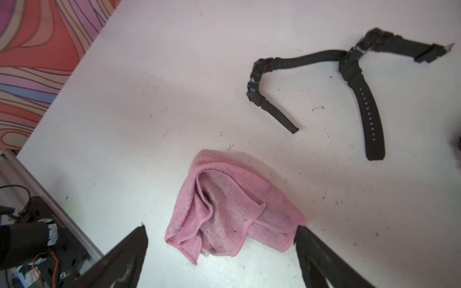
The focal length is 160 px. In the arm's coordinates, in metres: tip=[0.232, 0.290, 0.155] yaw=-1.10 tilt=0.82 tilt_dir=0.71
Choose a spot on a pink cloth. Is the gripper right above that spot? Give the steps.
Pink cloth: at (229, 205)
Going straight down, the gripper lands at: (247, 217)
Offset right in the image ≈ -0.022 m
Offset up in the image ≈ 0.014 m
Image right, in the arm's axes = (cos(yaw), sin(yaw)) = (cos(-1.10), sin(-1.10)) = (0.454, -0.891)
Image up, in the arm's axes = (-sin(yaw), cos(yaw)) = (0.891, 0.454)
Move = offset right × image right + offset up × image up = -0.022 × (0.454, -0.891) + 0.014 × (0.891, 0.454) = (0.002, 0.026) m
New position = tip + move = (0.232, 0.290) + (0.002, 0.026) = (0.234, 0.316) m
Distance to move = √(0.002² + 0.026²) = 0.026 m
Lined up (within 0.02 m)? 0.026 ≥ 0.02, so no
